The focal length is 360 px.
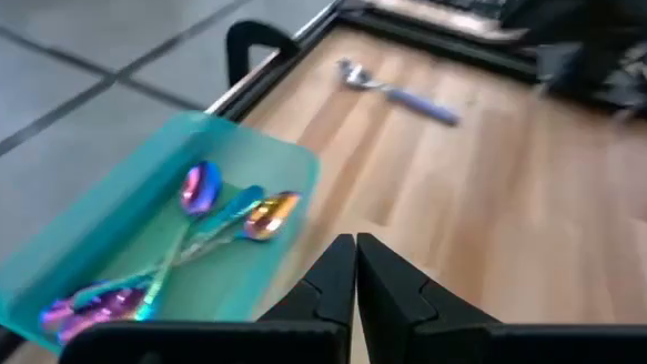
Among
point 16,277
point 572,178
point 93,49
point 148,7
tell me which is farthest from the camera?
point 148,7

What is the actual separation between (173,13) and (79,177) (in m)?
1.515

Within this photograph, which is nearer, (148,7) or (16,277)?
(16,277)

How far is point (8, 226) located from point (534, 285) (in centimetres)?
165.6

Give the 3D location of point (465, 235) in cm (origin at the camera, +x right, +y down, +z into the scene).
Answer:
(12.7, 4.8, 31.8)

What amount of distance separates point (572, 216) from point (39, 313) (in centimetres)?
43.6

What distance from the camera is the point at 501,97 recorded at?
1.569 feet

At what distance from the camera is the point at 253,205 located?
12.08 inches

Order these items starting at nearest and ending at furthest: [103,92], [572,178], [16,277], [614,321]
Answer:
[16,277] < [614,321] < [572,178] < [103,92]

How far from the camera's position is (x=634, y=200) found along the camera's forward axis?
1.211ft

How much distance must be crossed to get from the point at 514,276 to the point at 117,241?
0.319 meters

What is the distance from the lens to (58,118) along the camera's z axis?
1689 millimetres

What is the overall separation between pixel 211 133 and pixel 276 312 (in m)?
0.259

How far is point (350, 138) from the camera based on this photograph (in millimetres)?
391

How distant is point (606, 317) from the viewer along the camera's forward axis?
27.7 cm

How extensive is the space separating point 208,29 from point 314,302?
2674 mm

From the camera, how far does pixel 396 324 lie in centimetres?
6.5

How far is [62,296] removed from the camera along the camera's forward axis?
0.766 ft

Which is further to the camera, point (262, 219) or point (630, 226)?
point (630, 226)

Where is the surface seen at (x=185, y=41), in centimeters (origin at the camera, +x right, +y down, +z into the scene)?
(-86.7, -88.4, 227.5)

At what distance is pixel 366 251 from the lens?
0.295 ft

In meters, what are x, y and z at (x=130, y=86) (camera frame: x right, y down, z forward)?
(-1.026, -0.509, 1.912)

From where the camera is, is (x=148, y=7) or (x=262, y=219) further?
(x=148, y=7)
